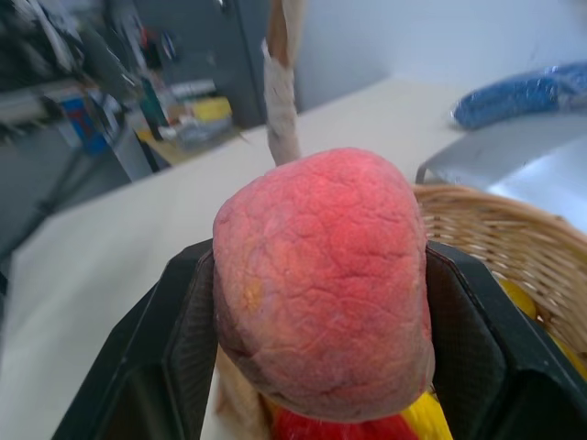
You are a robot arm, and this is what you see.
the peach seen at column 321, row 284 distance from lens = 6.7 cm
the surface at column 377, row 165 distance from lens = 8.1 cm
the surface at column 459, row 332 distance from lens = 6.8 cm
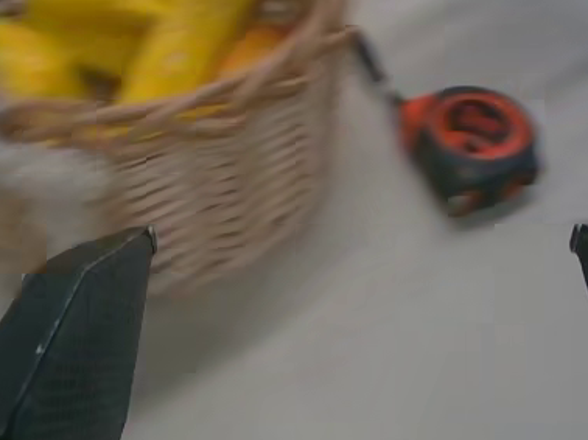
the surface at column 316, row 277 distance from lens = 26.7 cm
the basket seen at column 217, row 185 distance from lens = 20.3 cm
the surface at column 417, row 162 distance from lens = 30.9 cm
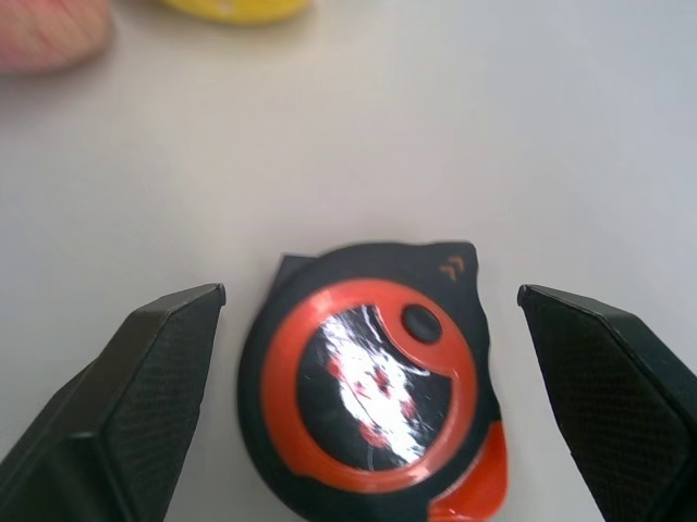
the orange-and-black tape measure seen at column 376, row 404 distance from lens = 8.8 cm
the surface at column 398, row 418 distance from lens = 8.8 cm
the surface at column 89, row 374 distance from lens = 6.1 cm
